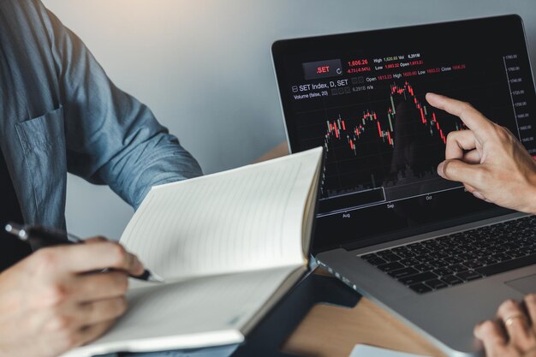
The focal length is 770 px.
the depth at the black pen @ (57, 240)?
605 mm
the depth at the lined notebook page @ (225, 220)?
695 mm
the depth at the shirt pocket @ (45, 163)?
975 mm
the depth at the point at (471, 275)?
751 mm
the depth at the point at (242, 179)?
738 mm
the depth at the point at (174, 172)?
918 mm
